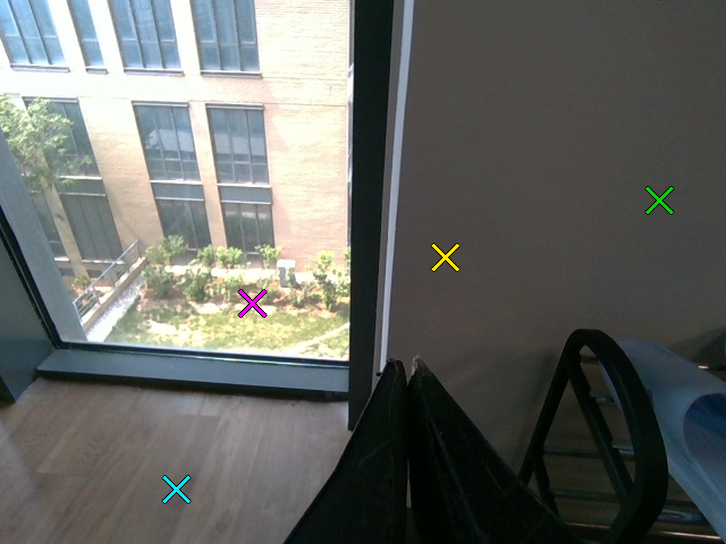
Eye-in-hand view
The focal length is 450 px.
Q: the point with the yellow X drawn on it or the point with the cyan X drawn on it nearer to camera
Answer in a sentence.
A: The point with the yellow X drawn on it and the point with the cyan X drawn on it differ in depth, and the closer of them is the point with the yellow X drawn on it.
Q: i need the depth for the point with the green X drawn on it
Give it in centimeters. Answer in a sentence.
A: The point with the green X drawn on it is at a depth of 42.8 centimetres.
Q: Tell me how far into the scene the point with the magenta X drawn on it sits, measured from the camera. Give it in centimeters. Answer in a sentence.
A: Along the camera's viewing axis, the point with the magenta X drawn on it is 103.0 centimetres out.
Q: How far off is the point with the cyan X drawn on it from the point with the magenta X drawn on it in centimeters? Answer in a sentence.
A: The actual distance between the point with the magenta X drawn on it and the point with the cyan X drawn on it is close to 40.4 centimetres.
